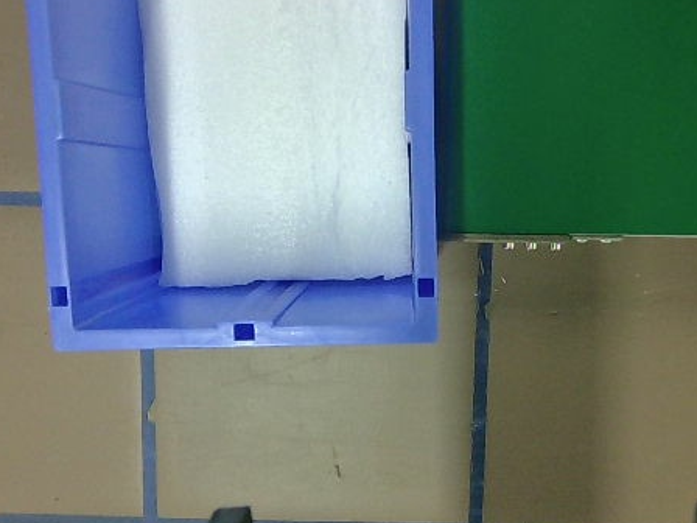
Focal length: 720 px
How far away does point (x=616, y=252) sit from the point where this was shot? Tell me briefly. The distance from the camera to point (x=616, y=252) is 19.5in.
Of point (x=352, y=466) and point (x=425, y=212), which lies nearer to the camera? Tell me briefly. The nearer to the camera, of point (x=352, y=466) and point (x=425, y=212), is point (x=425, y=212).
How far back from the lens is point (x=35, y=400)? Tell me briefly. Seen from the camera, point (x=35, y=400) lies at a depth of 21.5in.
